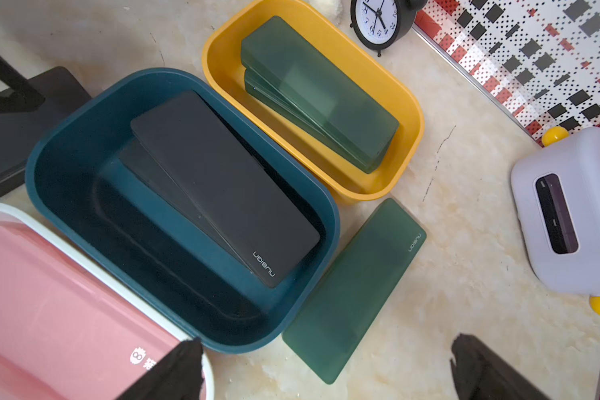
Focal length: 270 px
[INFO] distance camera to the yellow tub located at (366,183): 361 mm
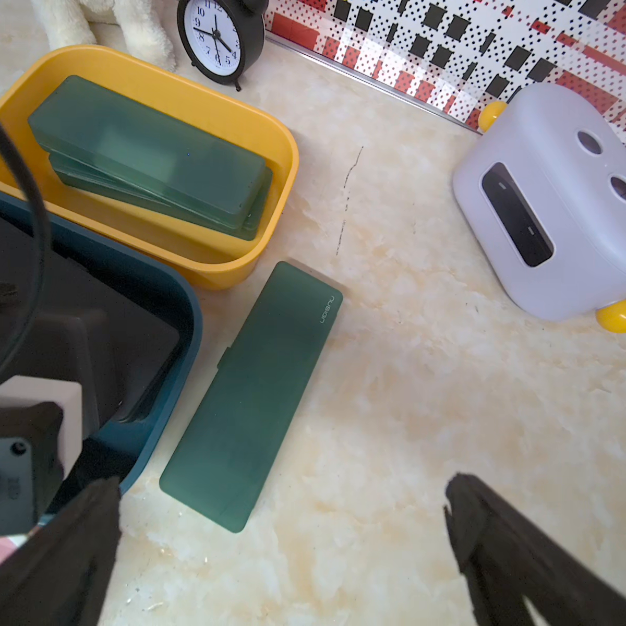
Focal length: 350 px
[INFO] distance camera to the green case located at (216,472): 257 mm
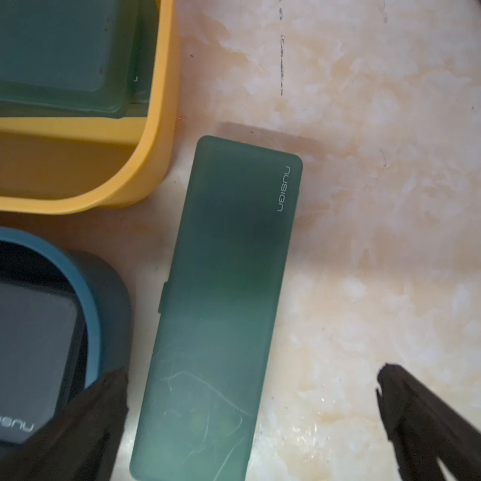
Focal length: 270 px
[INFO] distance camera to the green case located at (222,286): 169 mm
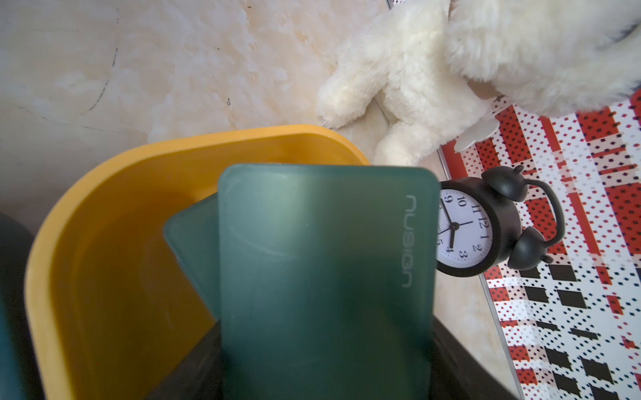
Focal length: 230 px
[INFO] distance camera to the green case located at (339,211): 66 mm
